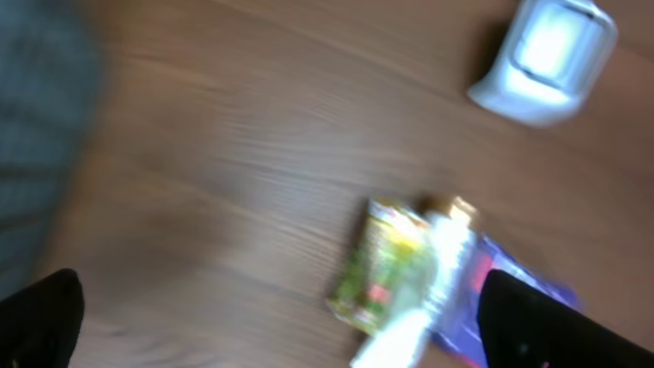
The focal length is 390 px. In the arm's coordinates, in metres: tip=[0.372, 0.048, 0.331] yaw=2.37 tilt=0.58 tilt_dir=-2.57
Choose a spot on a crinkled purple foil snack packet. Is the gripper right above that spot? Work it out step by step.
Crinkled purple foil snack packet: pixel (456, 331)
Where the gripper would land: (226, 217)
Error right in the picture ≈ 0.238 m
Error up in the picture ≈ -0.114 m
Picture right, in the arm's axes = (cos(yaw), sin(yaw)) = (cos(2.37), sin(2.37)) = (-0.717, 0.697)
Picture up, in the arm's axes = (-sin(yaw), cos(yaw)) = (-0.697, -0.717)
Move = error right × picture right + error up × picture up = 0.238 × (-0.717, 0.697) + (-0.114) × (-0.697, -0.717) = (-0.091, 0.248) m
Goal = tip + move = (0.372, 0.048) + (-0.091, 0.248) = (0.281, 0.296) m
Length of the move = √((-0.091)² + 0.248²) = 0.264 m
Lined up (within 0.02 m)? 0.264 ≥ 0.02, so no
